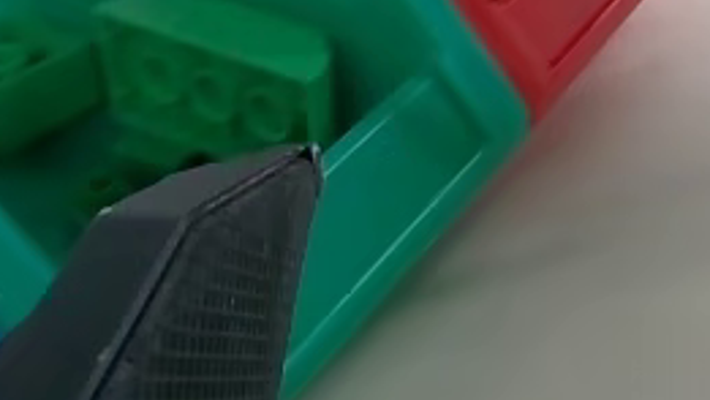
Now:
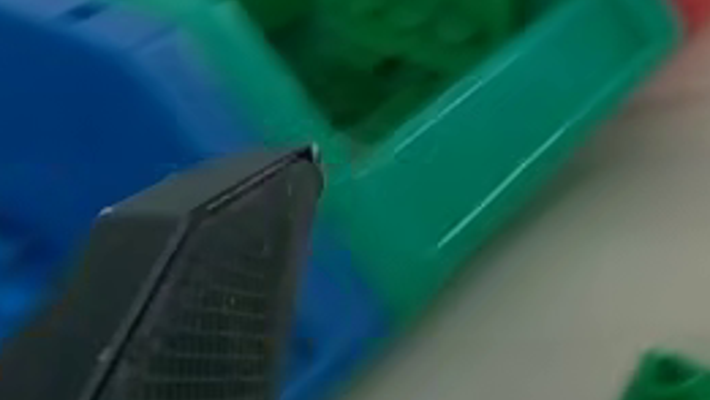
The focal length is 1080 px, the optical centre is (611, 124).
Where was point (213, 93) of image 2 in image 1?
out of view
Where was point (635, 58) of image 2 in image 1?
[471, 158]
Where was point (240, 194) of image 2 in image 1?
on the gripper
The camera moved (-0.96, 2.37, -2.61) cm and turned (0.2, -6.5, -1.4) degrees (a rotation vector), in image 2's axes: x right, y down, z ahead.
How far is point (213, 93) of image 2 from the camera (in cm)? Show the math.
In image 1: out of view, so can't triangulate
Depth by eye ≈ 17.7 cm
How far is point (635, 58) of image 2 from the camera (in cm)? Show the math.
In image 1: (471, 158)
Lens distortion: small
With the camera's turn undone = (471, 158) rotated by (-0.2, 6.5, 1.4) degrees = (593, 160)
Disparity in y = 160 − 58 = 102 px
Pixels from centre = 160 − 124 = 36 px
Depth = (focal length × move down − pixels from centre × move ahead) ÷ disparity = (1080 × 2.37 − 36 × (-2.61)) ÷ 102 = (2559.6 − (-93.96)) ÷ 102 = 2653.56 ÷ 102 = 26.0 cm
